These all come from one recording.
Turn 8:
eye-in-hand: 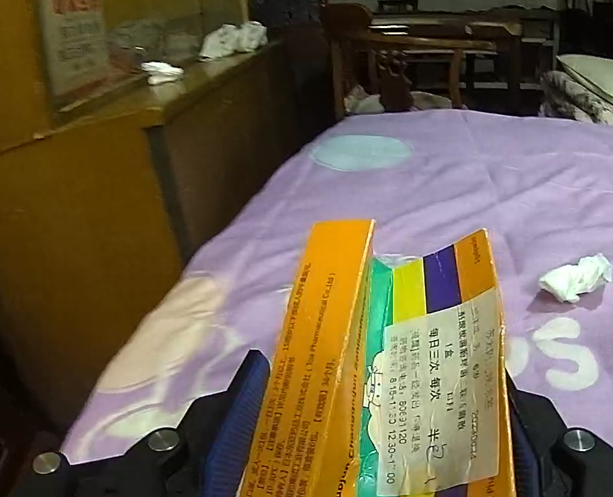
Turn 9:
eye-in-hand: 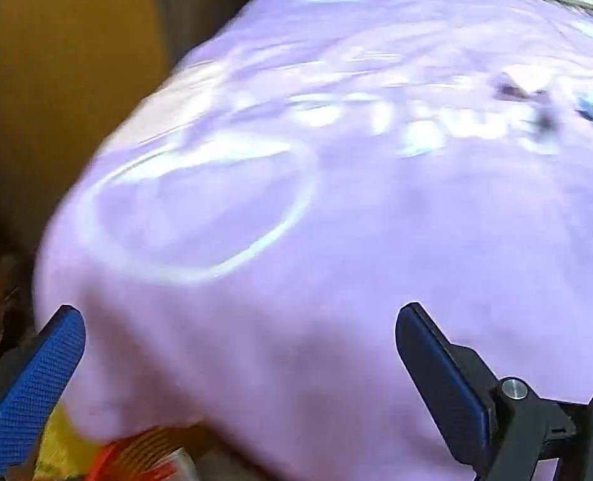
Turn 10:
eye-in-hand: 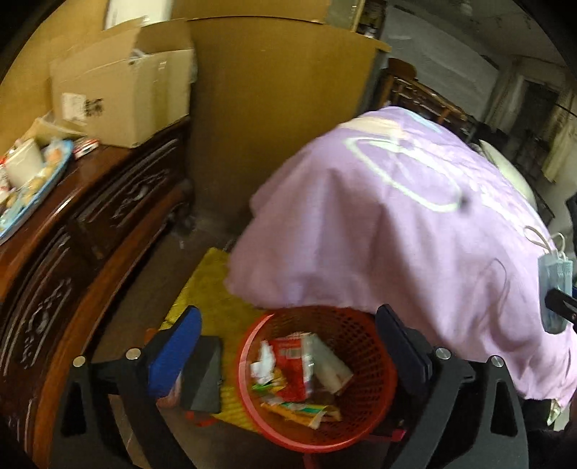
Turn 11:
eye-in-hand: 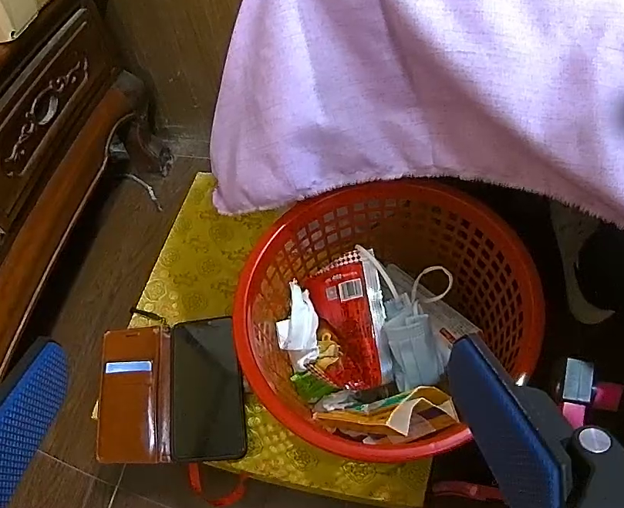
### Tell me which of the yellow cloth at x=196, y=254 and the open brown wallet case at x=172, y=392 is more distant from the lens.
The yellow cloth, I'd say.

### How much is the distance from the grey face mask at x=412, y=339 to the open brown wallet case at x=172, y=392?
~10.2 in

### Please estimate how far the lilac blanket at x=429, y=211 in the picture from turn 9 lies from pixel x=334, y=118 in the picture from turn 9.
Close to 4.4 in.

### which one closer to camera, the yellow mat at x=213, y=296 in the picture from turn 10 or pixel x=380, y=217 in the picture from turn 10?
Pixel x=380, y=217 in the picture from turn 10 is closest.

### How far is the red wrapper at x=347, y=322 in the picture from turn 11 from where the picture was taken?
It's roughly 14.5 in from the lens.

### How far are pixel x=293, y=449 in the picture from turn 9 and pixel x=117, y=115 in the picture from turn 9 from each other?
About 18.1 in apart.

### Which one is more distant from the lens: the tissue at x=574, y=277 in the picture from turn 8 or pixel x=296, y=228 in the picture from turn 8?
Pixel x=296, y=228 in the picture from turn 8 is further away.

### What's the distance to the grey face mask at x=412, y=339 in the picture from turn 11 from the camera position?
Estimated at 13.4 in.

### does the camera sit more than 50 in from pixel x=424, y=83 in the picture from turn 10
yes

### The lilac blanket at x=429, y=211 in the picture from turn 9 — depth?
Around 9.0 in.

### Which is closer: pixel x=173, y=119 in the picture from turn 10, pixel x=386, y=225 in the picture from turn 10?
Pixel x=386, y=225 in the picture from turn 10 is closer.

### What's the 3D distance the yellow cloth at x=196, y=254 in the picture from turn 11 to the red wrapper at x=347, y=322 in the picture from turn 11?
I'd say 10.1 in.

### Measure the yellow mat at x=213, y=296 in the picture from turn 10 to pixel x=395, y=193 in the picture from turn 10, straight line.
About 16.0 in.

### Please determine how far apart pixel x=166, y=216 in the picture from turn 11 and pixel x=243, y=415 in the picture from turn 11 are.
About 18.1 in, straight-line.

